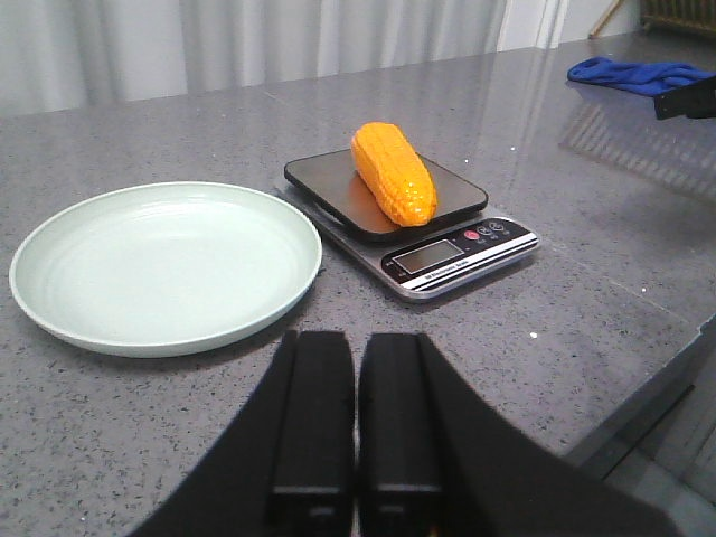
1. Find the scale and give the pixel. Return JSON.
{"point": [448, 255]}
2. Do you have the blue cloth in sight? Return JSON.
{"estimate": true}
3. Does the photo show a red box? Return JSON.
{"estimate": false}
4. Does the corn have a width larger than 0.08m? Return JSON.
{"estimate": false}
